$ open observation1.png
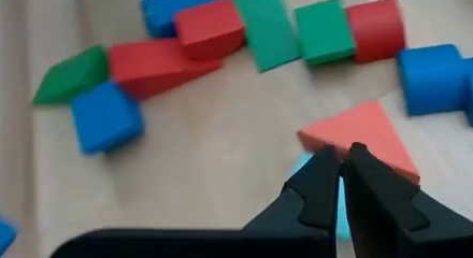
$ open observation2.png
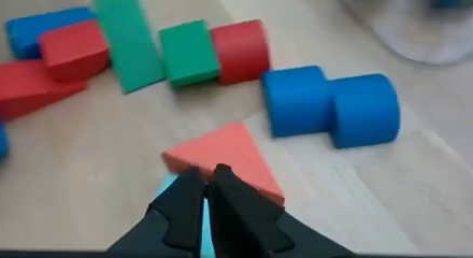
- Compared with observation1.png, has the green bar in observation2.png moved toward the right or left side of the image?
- left
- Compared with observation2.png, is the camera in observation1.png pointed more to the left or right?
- left
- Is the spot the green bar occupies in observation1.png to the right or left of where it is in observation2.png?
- right
